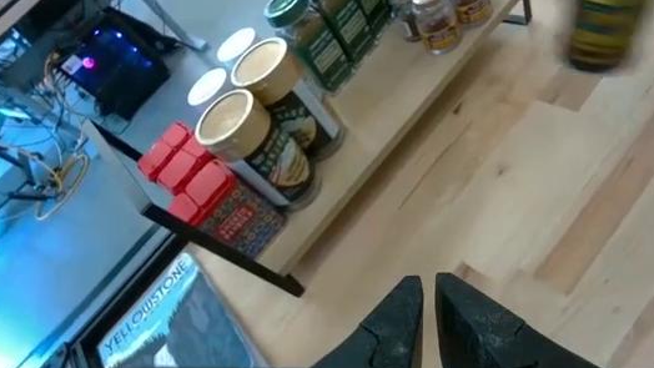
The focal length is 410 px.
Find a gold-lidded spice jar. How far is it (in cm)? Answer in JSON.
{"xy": [237, 131], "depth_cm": 31.4}
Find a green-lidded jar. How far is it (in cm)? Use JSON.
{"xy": [301, 26], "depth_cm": 40.5}
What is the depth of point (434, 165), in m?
0.418
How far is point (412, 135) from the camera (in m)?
0.451
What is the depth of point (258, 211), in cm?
37.1
